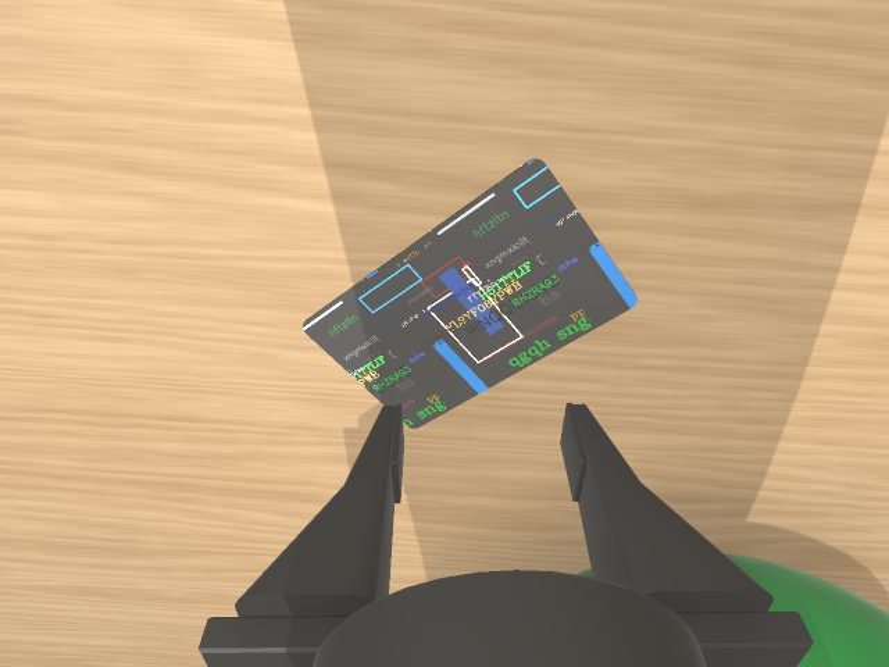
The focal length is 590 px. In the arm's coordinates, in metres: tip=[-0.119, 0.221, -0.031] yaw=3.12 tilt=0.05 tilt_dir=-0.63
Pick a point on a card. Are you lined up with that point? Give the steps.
Card: pixel (475, 299)
Spot straight below the gripper: (480, 339)
Offset right in the image ≈ -0.001 m
Offset up in the image ≈ 0.014 m
Image right, in the arm's axes = (cos(yaw), sin(yaw)) = (cos(3.12), sin(3.12)) = (-1.000, 0.022)
Image up, in the arm's axes = (-sin(yaw), cos(yaw)) = (-0.022, -1.000)
Move = offset right · image right + offset up · image up = -0.001 · (-1.000, 0.022) + 0.014 · (-0.022, -1.000) = (0.001, -0.014) m
Goal = tip + move = (-0.119, 0.221) + (0.001, -0.014) = (-0.118, 0.207) m
Distance to move = √(0.001² + (-0.014)²) = 0.014 m
Lined up (within 0.02 m)? 0.014 < 0.02, so yes
